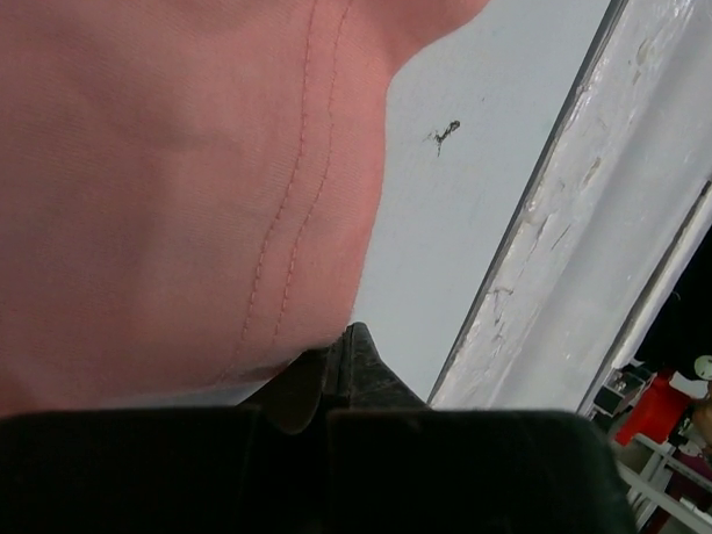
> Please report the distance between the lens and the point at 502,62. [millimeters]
150 mm.
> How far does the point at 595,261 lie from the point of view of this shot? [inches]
13.7 in.
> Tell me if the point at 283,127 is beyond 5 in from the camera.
No.
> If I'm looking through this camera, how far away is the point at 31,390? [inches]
3.3 in.
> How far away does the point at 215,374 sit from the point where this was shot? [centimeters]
10.5 cm.
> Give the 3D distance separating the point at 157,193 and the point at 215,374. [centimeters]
4.6 cm.
